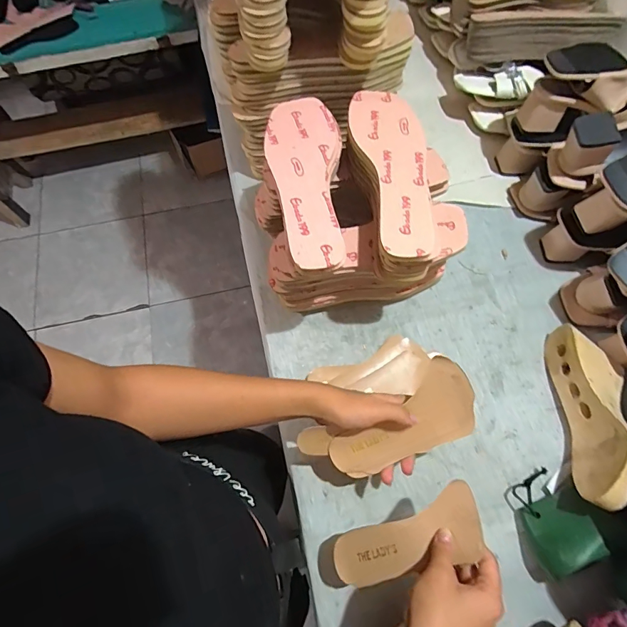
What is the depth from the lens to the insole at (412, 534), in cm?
39.0
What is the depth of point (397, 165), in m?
0.453
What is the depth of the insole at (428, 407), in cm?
42.9
